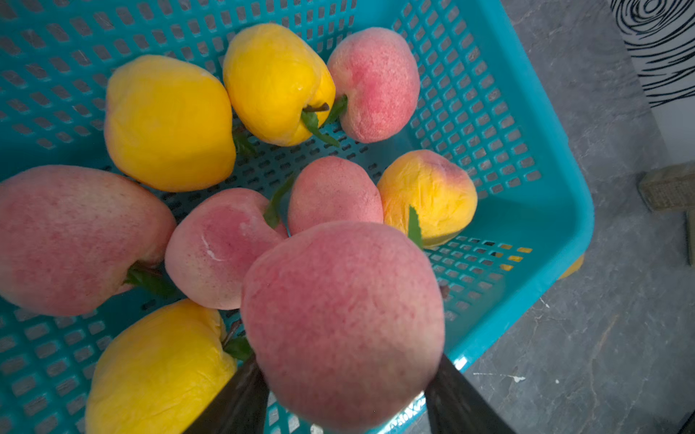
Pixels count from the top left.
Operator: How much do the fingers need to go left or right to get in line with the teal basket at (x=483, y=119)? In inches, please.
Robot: Right by 4.4 inches
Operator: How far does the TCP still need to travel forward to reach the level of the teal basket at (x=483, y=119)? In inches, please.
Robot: Around 5.8 inches
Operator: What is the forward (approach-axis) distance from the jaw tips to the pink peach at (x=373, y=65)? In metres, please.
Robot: Around 0.136 metres
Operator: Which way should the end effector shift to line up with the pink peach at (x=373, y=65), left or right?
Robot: Right
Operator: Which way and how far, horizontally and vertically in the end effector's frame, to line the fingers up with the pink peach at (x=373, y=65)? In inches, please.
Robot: Right by 0.8 inches, up by 4.0 inches
